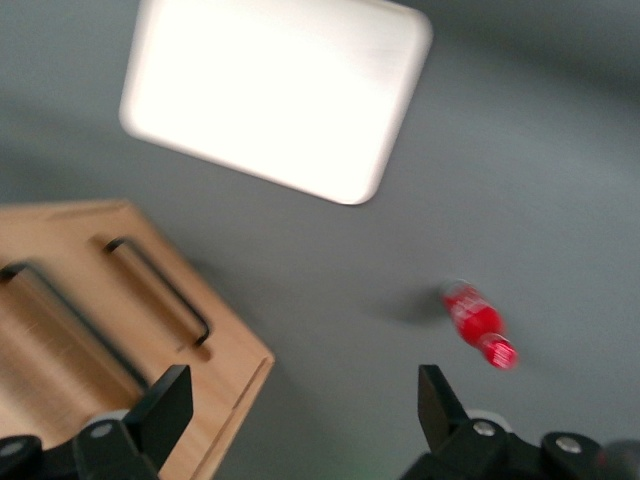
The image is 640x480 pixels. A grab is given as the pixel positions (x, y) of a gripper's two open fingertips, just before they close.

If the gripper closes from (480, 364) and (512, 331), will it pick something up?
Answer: Yes

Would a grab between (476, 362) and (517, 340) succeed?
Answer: Yes

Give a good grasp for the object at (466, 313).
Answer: [[473, 371], [512, 318]]

